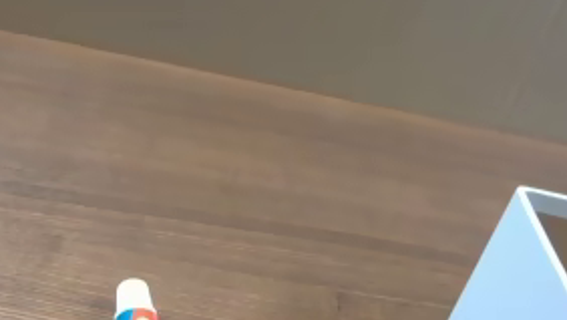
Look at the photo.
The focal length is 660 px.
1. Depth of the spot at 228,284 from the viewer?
37.1 centimetres
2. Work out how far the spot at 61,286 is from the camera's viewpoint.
33.5 centimetres
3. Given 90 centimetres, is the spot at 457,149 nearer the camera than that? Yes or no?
Yes
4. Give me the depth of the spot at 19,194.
39.1 centimetres
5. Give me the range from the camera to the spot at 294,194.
47.2 centimetres
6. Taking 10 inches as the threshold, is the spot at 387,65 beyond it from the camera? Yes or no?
Yes
